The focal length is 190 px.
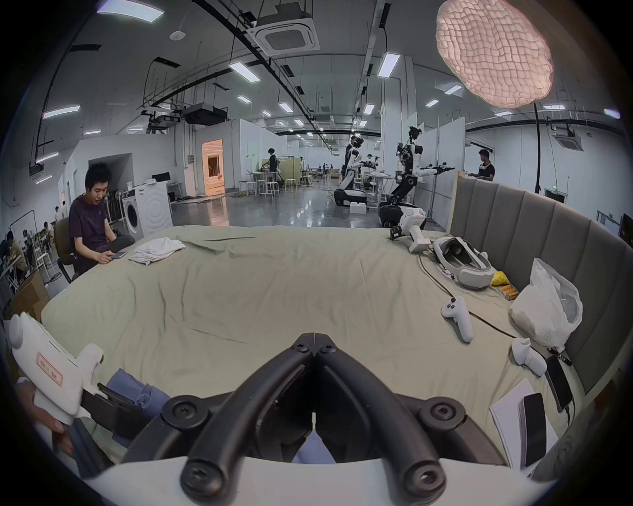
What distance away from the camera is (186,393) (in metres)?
0.20

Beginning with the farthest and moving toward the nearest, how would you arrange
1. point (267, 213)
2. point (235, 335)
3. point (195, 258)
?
point (267, 213) > point (195, 258) > point (235, 335)

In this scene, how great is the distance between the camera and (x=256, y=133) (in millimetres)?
6155

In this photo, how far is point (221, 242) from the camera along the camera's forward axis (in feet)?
2.63

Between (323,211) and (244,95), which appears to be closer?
(323,211)

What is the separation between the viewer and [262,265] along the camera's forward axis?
1.999 ft

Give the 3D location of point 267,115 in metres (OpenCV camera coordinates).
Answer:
(-1.959, -5.504, 5.968)

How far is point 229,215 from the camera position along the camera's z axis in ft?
11.39

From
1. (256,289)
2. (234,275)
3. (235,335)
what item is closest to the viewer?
(235,335)

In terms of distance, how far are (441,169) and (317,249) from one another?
7.611 feet

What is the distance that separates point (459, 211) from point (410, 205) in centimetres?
192.2

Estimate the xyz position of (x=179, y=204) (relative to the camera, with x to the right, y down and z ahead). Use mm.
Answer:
(-4677, -1669, 5130)

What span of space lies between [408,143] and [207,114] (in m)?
6.52

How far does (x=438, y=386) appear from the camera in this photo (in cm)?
22.3

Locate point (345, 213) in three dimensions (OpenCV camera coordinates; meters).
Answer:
(0.516, -0.727, 3.348)

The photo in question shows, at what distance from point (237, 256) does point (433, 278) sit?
0.69 metres

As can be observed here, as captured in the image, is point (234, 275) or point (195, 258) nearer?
point (234, 275)

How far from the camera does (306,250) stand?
724 millimetres

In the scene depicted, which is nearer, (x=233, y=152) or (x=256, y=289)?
(x=256, y=289)

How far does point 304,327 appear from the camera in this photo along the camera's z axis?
1.226ft

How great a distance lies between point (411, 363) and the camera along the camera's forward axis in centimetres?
27.9

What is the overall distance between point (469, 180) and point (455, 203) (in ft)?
0.58

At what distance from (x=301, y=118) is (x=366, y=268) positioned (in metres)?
7.76
